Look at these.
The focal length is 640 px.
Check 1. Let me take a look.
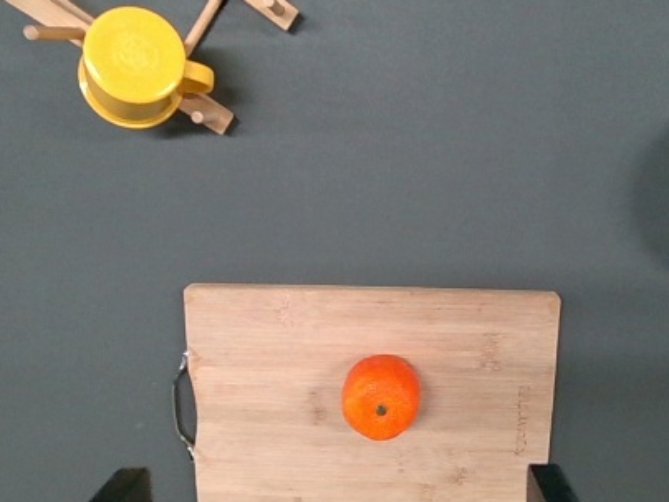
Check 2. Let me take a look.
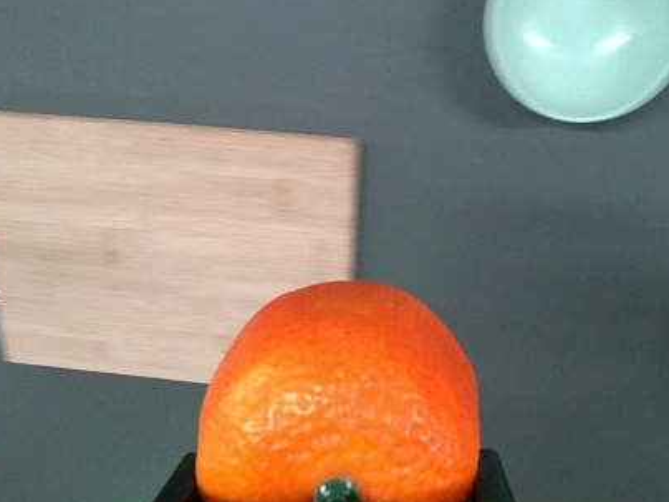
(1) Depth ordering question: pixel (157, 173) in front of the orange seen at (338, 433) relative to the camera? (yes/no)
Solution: no
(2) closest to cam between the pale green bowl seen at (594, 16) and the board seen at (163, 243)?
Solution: the pale green bowl
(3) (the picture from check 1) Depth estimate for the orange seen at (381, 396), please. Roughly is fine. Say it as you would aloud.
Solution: five hundred nineteen millimetres
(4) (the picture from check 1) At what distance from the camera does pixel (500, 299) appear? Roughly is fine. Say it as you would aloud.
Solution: five hundred forty-six millimetres
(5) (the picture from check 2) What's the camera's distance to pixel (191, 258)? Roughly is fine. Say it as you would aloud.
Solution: five hundred sixty-nine millimetres
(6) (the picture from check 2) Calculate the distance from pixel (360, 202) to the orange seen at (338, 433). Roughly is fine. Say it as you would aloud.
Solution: four hundred twenty-five millimetres
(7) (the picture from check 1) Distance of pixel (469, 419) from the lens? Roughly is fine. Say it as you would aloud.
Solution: five hundred seventy-one millimetres
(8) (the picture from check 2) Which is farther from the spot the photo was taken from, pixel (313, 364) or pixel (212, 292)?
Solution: pixel (212, 292)
